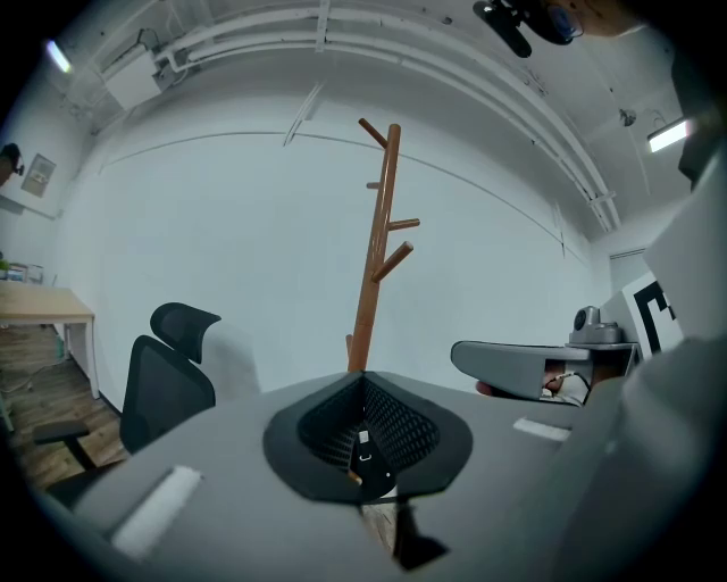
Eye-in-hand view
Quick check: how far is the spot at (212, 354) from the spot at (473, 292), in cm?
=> 132.3
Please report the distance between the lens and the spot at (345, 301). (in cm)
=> 72.4
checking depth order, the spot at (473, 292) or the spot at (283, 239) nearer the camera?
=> spot at (283, 239)
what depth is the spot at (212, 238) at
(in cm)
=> 65.0
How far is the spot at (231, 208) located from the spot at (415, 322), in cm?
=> 105.1
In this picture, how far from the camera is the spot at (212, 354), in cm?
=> 60.3
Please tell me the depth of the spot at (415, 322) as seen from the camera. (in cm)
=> 76.4
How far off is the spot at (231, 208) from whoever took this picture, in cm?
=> 67.4
